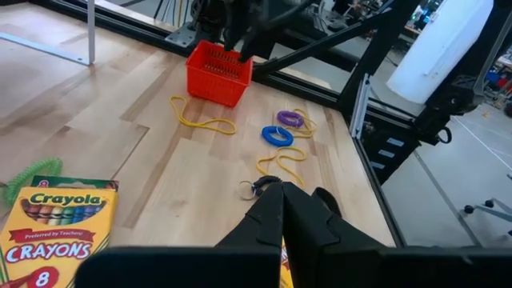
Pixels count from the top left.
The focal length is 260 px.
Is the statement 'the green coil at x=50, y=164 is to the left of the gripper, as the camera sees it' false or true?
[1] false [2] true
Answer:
2
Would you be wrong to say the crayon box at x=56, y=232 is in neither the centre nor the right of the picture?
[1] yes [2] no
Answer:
2
